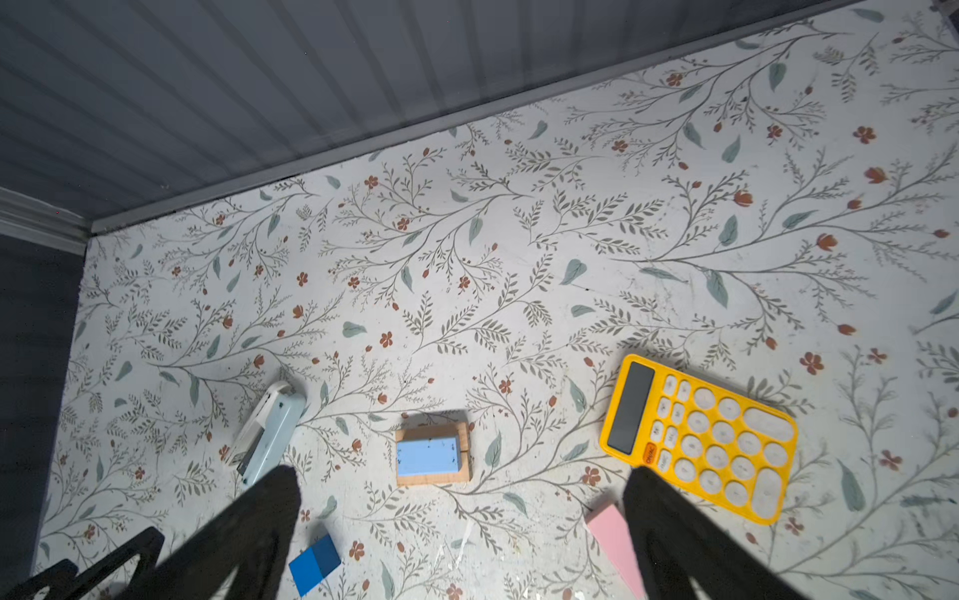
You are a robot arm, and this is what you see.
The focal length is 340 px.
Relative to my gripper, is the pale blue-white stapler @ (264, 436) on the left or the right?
The answer is left.

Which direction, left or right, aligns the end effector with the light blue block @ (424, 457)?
From what I can see, left.

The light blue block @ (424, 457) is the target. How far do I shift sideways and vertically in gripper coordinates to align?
Aligning the claw with the light blue block @ (424, 457) in the gripper's own frame takes 3.3 cm left and 18.5 cm down.

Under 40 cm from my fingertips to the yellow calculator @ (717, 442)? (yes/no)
yes

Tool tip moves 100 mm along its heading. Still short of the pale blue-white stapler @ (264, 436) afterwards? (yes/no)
yes

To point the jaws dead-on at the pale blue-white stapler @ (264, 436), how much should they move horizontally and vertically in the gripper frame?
Shift 21.0 cm left and 20.5 cm down.

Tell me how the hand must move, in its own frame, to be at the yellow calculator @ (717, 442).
It's 21.6 cm right, 14.4 cm down and 13.4 cm forward in the gripper's frame.

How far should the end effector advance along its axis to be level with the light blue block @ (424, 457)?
The light blue block @ (424, 457): 15.7 cm.

